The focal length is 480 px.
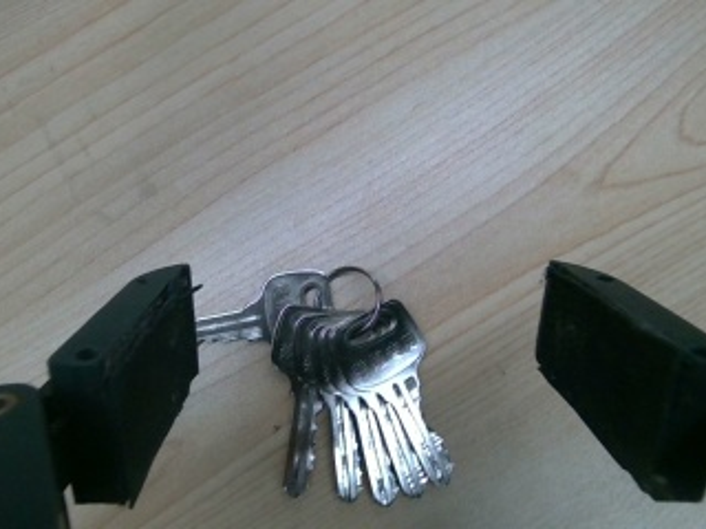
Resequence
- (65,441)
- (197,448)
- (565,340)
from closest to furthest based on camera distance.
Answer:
(65,441)
(565,340)
(197,448)

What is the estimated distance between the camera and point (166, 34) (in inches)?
5.90

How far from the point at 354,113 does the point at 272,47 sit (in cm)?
3.4

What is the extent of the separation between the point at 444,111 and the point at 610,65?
5.2 centimetres

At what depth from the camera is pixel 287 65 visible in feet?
0.49

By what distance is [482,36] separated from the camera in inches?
5.93

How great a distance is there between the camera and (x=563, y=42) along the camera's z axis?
150mm

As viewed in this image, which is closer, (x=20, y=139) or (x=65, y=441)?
(x=65, y=441)

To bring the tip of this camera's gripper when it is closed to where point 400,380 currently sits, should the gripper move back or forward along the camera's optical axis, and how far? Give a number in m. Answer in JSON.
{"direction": "forward", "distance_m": 0.021}

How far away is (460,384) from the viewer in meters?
0.14

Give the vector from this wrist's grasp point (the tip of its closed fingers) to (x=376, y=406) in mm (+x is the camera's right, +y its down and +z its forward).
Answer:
(5, 32, 19)

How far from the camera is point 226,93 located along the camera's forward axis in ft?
0.48

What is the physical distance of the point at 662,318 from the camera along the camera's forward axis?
0.08m

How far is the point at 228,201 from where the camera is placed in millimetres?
142

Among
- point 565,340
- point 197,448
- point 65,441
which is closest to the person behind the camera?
point 65,441

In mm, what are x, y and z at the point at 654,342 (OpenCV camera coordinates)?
(44, 11, 73)

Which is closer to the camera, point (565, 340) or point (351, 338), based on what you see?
point (565, 340)

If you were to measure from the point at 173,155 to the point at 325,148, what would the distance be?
0.05 metres

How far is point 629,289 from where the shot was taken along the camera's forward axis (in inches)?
3.38

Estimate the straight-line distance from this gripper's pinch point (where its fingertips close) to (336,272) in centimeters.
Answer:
2.7

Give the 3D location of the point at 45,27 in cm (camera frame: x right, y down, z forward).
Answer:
(-10.2, -7.8, 15.0)

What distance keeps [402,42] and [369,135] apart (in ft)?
0.10

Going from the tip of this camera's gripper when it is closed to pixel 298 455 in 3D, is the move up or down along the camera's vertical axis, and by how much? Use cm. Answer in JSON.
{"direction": "down", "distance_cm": 4.6}

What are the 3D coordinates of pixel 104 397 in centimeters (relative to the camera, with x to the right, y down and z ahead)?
(-3.5, 1.9, 6.4)

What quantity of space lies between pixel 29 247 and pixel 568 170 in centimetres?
16.4

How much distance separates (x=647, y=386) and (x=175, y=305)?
0.255 ft

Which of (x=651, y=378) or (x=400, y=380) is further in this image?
(x=400, y=380)
